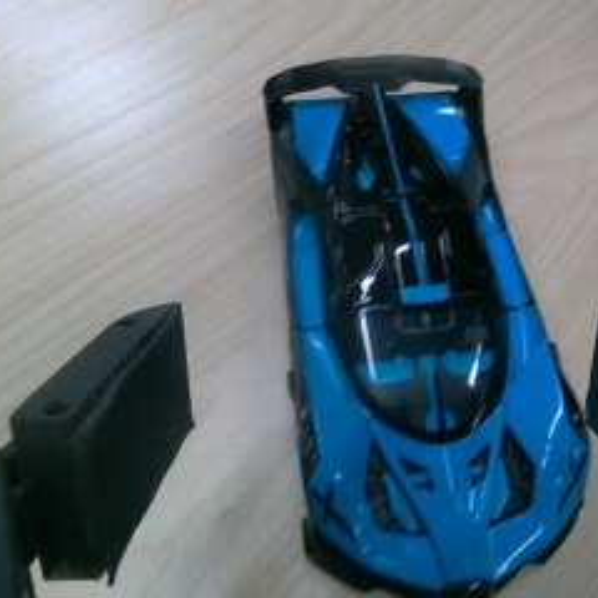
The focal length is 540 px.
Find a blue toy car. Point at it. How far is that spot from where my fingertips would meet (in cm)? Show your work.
Where the fingertips would meet: pixel (383, 335), depth ≈ 11.4 cm
Blue toy car: pixel (444, 447), depth ≈ 12.2 cm
Forward = object depth − fingertip depth = 12.2 − 11.4 = 0.8 cm
Right of the fingertips ≈ 1.5 cm
Down from the fingertips ≈ 2.6 cm
Total distance = √(forward² + right² + down²) = √(0.8² + 1.5² + 2.6²) = 3.1 cm
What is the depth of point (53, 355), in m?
0.153
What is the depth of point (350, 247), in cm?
14.2
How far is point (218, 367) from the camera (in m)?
0.153
